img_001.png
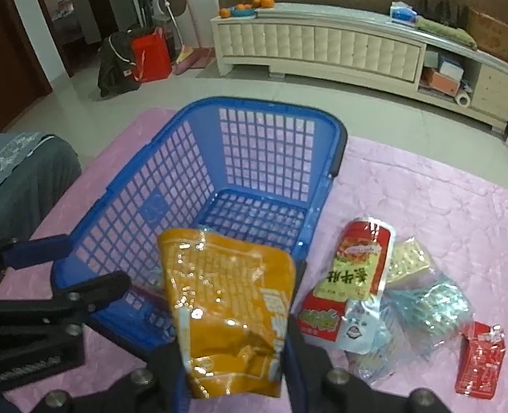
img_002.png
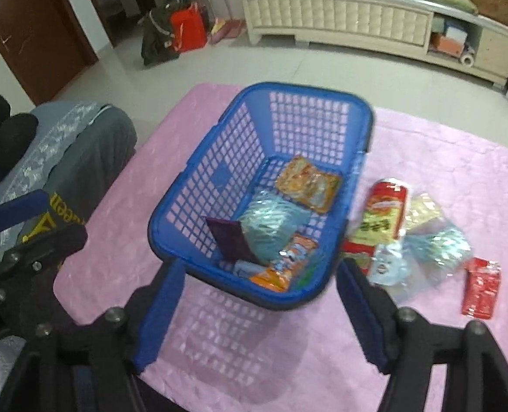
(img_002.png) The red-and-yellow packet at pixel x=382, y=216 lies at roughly 30.7 centimeters from the camera.
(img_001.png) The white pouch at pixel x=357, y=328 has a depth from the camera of 23.4 centimeters.
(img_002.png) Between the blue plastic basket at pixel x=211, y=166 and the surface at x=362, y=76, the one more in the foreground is the blue plastic basket at pixel x=211, y=166.
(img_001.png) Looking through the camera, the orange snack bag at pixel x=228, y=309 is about 9.1 centimeters away.
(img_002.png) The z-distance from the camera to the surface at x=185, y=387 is 26.8 centimeters.
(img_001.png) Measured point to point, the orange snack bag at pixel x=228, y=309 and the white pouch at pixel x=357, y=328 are 19.0 centimeters apart.
